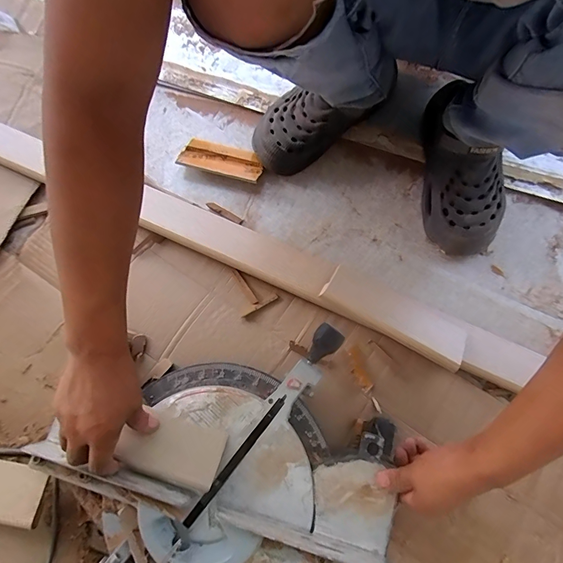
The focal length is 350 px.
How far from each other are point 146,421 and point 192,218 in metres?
0.317

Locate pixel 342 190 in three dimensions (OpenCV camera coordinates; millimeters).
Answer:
(107, -159, 617)

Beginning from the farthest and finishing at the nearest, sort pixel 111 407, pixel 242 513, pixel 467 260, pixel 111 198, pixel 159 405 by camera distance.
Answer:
pixel 467 260
pixel 159 405
pixel 242 513
pixel 111 407
pixel 111 198

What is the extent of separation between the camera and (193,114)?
65.7 centimetres

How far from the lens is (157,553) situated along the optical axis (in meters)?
0.392

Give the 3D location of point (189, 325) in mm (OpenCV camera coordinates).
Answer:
(-144, 69, 553)

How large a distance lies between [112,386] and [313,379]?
23.8 cm

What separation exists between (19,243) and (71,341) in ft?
1.200

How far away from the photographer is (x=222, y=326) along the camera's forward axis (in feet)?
1.821

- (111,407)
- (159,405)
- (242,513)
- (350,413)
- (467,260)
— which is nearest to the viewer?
(111,407)

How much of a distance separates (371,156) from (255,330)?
14.61 inches

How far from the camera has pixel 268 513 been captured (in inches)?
16.63

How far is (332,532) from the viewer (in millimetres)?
415

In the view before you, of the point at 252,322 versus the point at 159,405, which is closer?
the point at 159,405

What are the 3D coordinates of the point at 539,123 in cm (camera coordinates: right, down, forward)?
(20.6, -12.6, 28.2)

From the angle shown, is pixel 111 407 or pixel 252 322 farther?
pixel 252 322

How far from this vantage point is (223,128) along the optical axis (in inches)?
25.58

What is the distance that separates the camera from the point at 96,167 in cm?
30.6

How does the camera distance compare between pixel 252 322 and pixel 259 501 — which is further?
pixel 252 322

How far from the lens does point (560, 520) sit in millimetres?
475

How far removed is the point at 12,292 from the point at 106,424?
1.139 feet

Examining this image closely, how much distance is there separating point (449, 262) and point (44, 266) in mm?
675

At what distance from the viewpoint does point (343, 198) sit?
0.614 m
